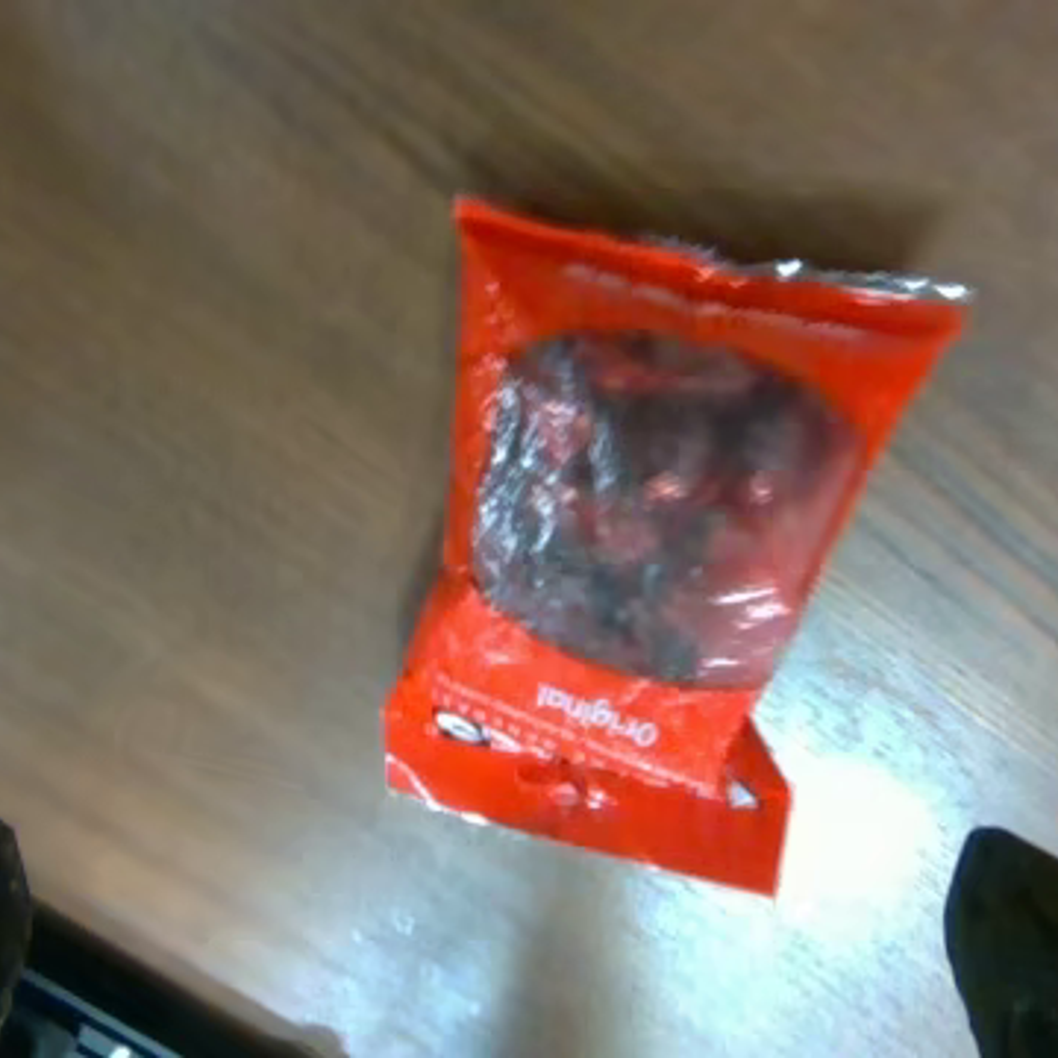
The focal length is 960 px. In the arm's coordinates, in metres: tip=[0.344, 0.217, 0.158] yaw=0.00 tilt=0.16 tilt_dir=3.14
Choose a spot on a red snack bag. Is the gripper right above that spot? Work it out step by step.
Red snack bag: at (689, 383)
Spot straight below the gripper: (581, 440)
Offset right in the picture ≈ 0.022 m
Offset up in the picture ≈ 0.013 m
Picture right, in the arm's axes = (cos(yaw), sin(yaw)) = (cos(0.00), sin(0.00)) = (1.000, 0.000)
Picture up, in the arm's axes = (-sin(yaw), cos(yaw)) = (0.000, 1.000)
Move = offset right * picture right + offset up * picture up = 0.022 * (1.000, 0.000) + 0.013 * (0.000, 1.000) = (0.022, 0.013) m
New position = tip + move = (0.344, 0.217) + (0.022, 0.013) = (0.366, 0.230) m
Length of the move = sqrt(0.022^2 + 0.013^2) = 0.026 m
Lined up (within 0.02 m)? 0.026 >= 0.02, so no
